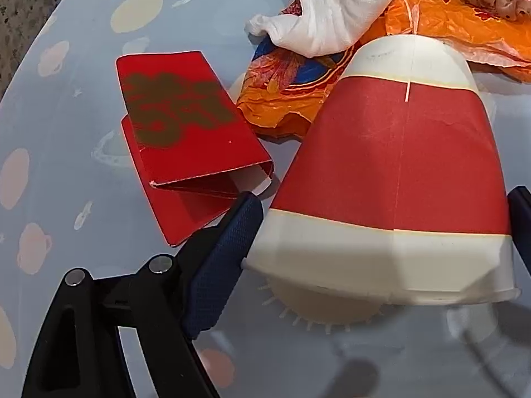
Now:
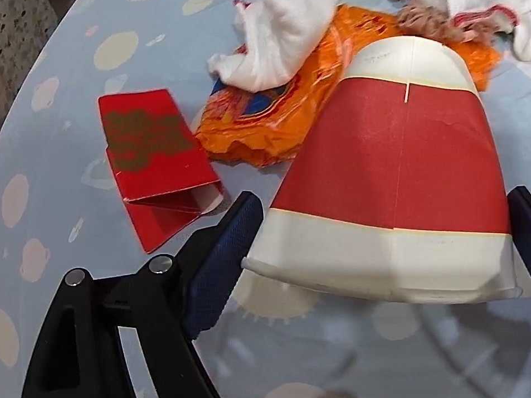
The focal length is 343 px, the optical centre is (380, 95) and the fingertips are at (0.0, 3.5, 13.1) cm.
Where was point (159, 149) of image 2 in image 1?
[194, 120]
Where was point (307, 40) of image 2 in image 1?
[378, 0]
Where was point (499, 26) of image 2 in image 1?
out of view
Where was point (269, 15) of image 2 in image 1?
out of view
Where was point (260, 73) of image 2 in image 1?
[318, 35]
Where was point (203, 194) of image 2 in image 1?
[243, 178]
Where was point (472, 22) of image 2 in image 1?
out of view
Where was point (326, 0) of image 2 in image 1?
out of view
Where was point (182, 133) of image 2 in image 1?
[221, 102]
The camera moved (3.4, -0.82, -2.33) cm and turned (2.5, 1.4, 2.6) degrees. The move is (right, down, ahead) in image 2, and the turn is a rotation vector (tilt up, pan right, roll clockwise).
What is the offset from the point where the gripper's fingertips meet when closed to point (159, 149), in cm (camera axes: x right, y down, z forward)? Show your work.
Same point in image 1: (194, 120)
Lens distortion: too large to triangulate
Depth ≈ 15.4 cm
Right of the camera ≈ -11.8 cm
Down from the camera ≈ 2.9 cm
From the fingertips = (right, down, depth) - fingertips = (-11.8, 2.9, 15.4) - (0.0, 3.5, 13.1) = (-11.8, -0.6, 2.3) cm
Between the fingers? no
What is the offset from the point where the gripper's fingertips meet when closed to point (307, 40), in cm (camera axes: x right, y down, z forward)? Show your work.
Same point in image 1: (378, 0)
Lens distortion: small
With the camera's turn undone = (378, 0) rotated by (-2.5, -1.4, -2.6) degrees = (366, 16)
Parallax in x = 366 - 307 = 59 px
Pixels from centre = 366 - 380 = -14 px
Depth = (focal length * move right - pixels from centre * move ahead) / parallax = (343 * 3.4 - (-14) * (-2.33)) / 59 = (1166.2 - 32.62) / 59 = 1133.58 / 59 = 19.2 cm
Right of the camera = (x - centre x) * depth / focal length = (307 - 380) * 19.2 / 343 = -4.1 cm
Down from the camera = (y - centre y) * depth / focal length = (40 - 95) * 19.2 / 343 = -3.1 cm
From the fingertips = (right, down, depth) - fingertips = (-4.1, -3.1, 19.2) - (0.0, 3.5, 13.1) = (-4.1, -6.6, 6.1) cm
Between the fingers? no
